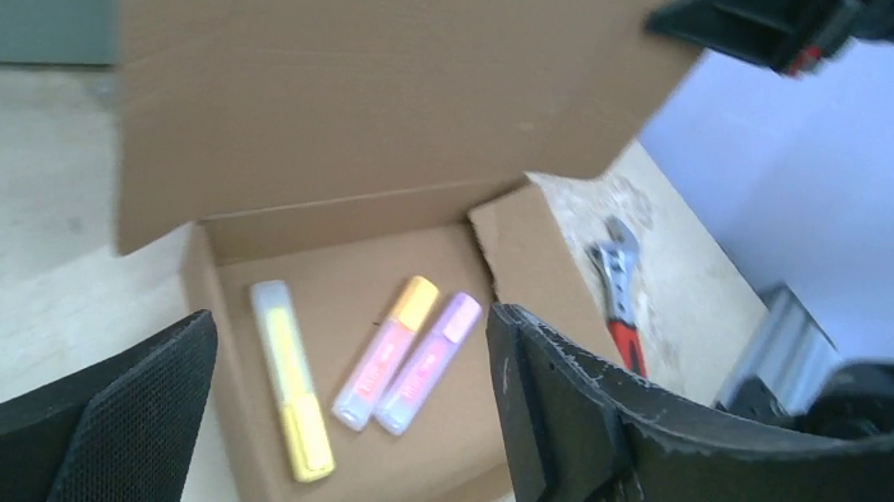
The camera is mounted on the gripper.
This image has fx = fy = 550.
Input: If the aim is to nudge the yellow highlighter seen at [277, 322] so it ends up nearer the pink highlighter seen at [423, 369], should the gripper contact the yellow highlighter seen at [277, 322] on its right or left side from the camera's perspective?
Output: left
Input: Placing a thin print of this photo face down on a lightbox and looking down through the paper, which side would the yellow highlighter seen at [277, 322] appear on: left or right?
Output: right
